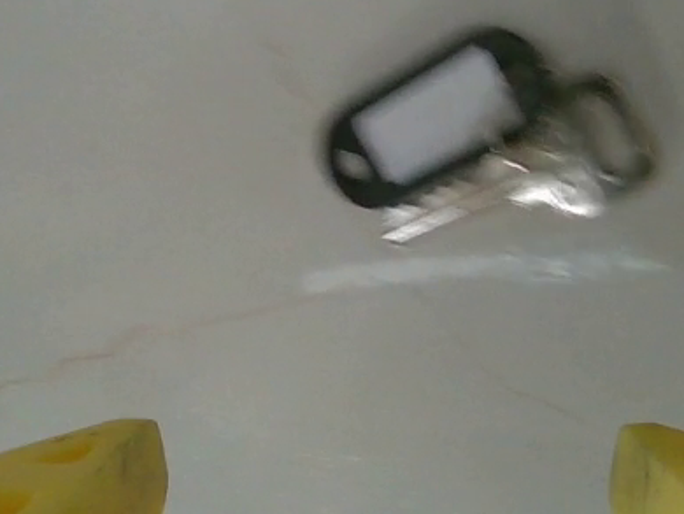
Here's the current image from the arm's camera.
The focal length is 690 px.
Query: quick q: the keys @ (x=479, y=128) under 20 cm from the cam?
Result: Yep.
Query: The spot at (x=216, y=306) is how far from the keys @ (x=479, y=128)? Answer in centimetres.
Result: 8.1 cm.
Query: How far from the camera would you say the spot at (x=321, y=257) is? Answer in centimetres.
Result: 15.0 cm.
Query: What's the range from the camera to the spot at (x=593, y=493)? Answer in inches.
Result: 5.7 in.
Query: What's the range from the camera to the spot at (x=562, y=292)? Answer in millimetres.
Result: 129 mm.
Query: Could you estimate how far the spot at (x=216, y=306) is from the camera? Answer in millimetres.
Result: 170 mm.
